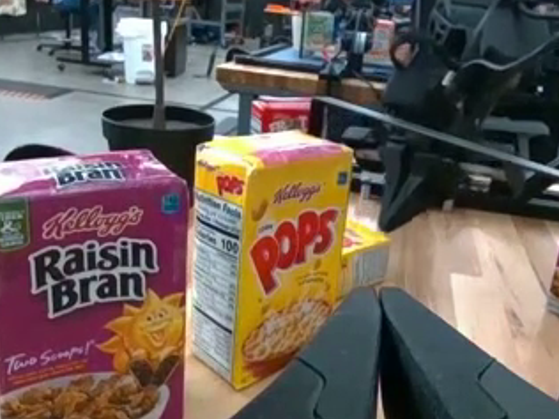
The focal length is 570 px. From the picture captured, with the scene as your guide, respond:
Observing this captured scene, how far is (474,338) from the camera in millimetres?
457

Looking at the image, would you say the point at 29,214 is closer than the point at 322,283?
Yes

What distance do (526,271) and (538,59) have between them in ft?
0.737

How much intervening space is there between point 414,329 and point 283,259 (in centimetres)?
22.1

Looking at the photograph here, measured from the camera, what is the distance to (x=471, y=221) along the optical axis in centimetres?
71.9

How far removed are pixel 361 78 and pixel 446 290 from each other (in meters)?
1.433

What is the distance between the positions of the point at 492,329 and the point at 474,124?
19.5 centimetres

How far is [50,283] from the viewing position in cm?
22.6

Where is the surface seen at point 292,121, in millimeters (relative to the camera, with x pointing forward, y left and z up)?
(657, -17, 101)

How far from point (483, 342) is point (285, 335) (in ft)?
0.690

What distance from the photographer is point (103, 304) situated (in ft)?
0.785

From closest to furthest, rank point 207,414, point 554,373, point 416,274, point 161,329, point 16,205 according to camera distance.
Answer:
point 16,205, point 161,329, point 207,414, point 554,373, point 416,274

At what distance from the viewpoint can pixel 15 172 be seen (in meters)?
0.226

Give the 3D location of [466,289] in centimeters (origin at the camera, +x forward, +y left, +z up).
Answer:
(53.9, -18.1, -7.7)

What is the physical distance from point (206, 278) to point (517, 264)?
41.7 centimetres

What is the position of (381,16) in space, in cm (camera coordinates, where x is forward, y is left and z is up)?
(183.3, -33.3, 62.2)

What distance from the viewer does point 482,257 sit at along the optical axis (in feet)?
2.020

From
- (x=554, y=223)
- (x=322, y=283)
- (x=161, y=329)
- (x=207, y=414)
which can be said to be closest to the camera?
(x=161, y=329)

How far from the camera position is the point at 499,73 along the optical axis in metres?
0.486

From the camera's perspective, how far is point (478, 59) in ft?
1.605

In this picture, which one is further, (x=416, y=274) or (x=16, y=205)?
(x=416, y=274)

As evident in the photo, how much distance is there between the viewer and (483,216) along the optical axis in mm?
737

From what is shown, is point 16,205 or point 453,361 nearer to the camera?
point 453,361
